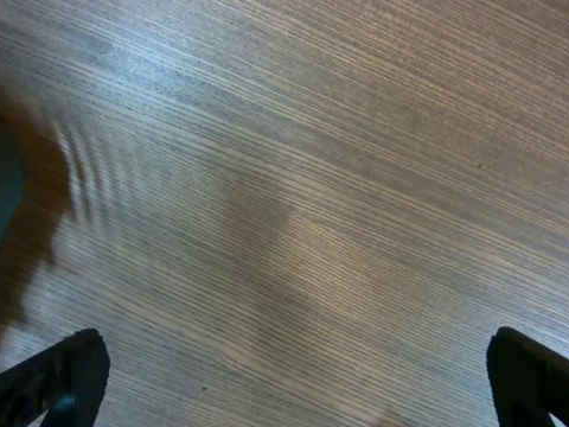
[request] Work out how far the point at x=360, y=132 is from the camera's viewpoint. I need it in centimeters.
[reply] Estimated at 22.7 centimeters.
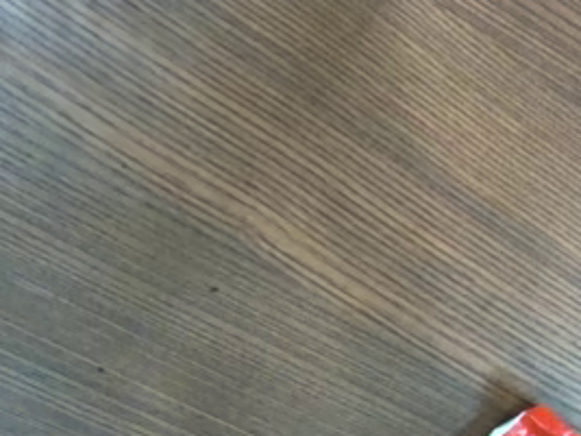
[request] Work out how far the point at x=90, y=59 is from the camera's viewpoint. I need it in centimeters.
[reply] Estimated at 22.4 centimeters.
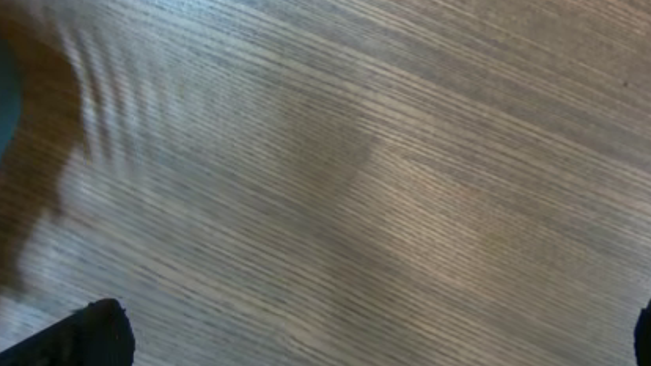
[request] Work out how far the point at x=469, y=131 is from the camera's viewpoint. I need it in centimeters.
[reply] Estimated at 22.3 centimeters.
